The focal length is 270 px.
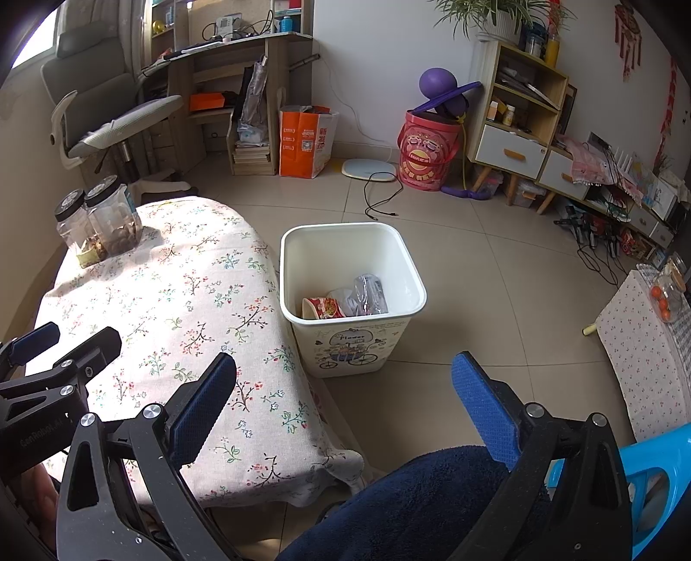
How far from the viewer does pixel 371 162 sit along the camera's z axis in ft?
4.372

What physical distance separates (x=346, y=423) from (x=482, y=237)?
0.873 meters

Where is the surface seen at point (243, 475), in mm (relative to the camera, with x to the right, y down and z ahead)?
(-113, 215, 221)

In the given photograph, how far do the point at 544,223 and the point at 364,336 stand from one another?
4.407 ft

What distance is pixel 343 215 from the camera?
100.0cm

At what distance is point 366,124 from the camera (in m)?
1.234

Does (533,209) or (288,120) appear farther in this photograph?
(533,209)

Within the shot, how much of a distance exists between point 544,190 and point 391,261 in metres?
1.208

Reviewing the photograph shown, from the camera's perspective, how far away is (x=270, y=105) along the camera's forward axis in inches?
37.66

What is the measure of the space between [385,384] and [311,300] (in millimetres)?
252

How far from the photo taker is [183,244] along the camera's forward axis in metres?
0.452

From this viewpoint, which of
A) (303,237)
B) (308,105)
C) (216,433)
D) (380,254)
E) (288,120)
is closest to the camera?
(216,433)

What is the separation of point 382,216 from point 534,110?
3.429ft

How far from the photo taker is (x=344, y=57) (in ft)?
3.146

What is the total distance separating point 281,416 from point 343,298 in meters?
0.354

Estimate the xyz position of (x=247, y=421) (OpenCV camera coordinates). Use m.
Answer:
(-0.115, 0.164, 0.266)

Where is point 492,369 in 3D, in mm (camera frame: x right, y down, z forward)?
(386, 231, 599)

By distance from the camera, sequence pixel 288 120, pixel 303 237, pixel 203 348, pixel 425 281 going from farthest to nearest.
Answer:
1. pixel 288 120
2. pixel 425 281
3. pixel 303 237
4. pixel 203 348

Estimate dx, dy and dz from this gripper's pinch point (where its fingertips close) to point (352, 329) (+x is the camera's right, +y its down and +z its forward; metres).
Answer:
(0.010, 0.037, 0.274)

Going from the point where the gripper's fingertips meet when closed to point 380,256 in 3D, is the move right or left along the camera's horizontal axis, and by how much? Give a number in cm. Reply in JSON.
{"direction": "right", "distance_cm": 7.2}

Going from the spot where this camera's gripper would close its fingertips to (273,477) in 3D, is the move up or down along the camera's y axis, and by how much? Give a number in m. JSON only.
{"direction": "down", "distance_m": 0.179}

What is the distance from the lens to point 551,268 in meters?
0.893

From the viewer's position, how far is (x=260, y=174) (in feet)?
3.991

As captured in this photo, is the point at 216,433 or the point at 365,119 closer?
the point at 216,433

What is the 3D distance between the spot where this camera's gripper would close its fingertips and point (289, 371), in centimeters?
21.6

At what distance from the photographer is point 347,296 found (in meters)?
0.603
